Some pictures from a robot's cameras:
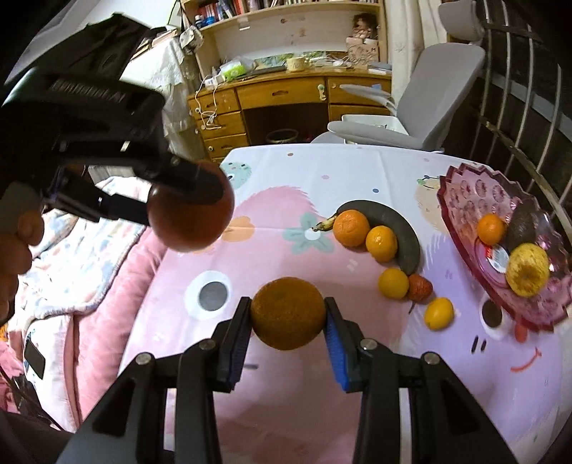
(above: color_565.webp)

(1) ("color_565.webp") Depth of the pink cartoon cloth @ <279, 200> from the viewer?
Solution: Somewhere near 34.3 cm.
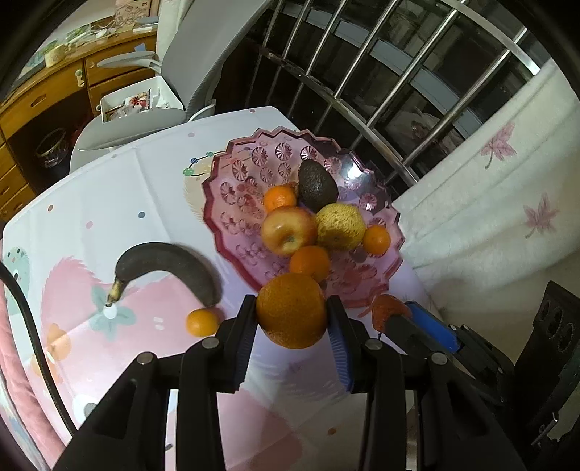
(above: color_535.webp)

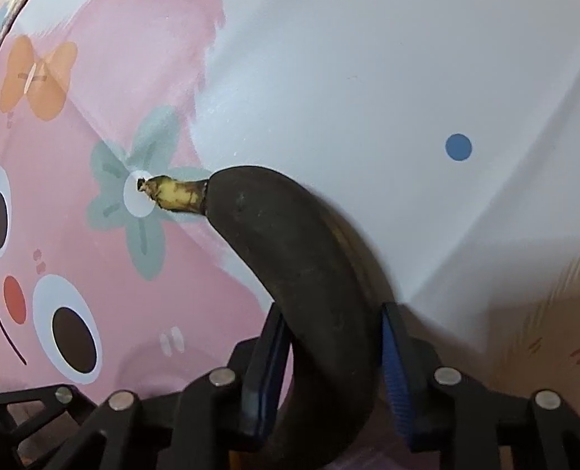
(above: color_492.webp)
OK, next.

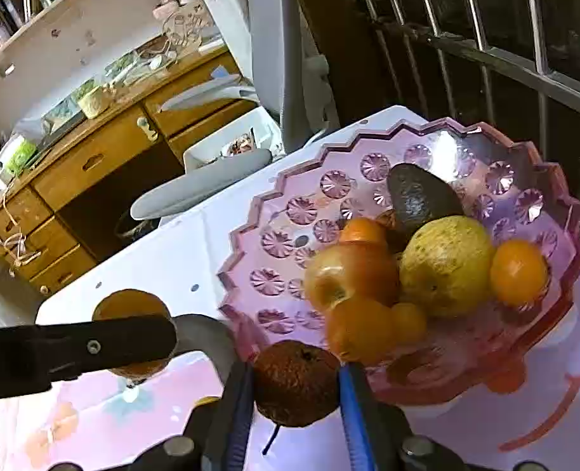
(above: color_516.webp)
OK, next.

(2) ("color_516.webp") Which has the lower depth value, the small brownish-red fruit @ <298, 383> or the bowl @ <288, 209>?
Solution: The small brownish-red fruit, it seems.
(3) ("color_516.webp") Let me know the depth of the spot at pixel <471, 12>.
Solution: Maybe 41.3 cm.
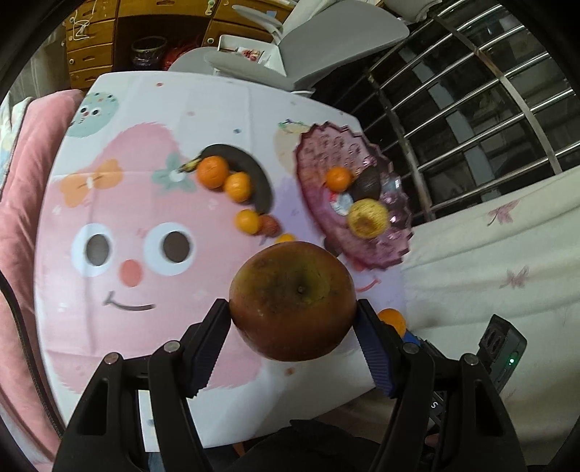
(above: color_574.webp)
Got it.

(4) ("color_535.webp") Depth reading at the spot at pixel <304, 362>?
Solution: 25.2 cm.
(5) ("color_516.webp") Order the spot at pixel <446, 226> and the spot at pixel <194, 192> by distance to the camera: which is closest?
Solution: It looks like the spot at pixel <446, 226> is nearer.
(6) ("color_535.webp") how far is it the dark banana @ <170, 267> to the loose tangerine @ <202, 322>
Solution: roughly 7.1 cm
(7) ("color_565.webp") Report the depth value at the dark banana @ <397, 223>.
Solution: Approximately 24.6 cm.
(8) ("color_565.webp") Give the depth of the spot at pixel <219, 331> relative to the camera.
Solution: About 8.7 cm.
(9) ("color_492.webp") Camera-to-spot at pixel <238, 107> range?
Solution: Somewhere near 13.0 cm.
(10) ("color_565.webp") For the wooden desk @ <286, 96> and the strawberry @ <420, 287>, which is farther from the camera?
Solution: Probably the wooden desk.
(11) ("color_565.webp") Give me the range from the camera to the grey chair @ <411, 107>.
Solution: It's roughly 58.0 cm from the lens.
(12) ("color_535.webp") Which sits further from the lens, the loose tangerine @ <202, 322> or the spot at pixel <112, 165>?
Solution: That would be the spot at pixel <112, 165>.
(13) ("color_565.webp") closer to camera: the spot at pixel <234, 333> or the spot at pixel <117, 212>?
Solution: The spot at pixel <234, 333> is in front.
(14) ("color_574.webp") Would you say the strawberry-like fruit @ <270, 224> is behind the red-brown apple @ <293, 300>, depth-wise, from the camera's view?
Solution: Yes.
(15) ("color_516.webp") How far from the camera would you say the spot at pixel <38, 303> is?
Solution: Roughly 139.9 cm from the viewpoint.
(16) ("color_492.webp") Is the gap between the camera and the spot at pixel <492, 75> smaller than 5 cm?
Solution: No.
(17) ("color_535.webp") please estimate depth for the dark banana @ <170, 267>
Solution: Close to 22.5 cm.
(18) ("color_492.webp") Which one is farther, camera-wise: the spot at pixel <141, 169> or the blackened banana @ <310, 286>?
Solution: The spot at pixel <141, 169> is more distant.
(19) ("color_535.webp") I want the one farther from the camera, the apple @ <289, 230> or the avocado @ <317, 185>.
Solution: The avocado, by depth.
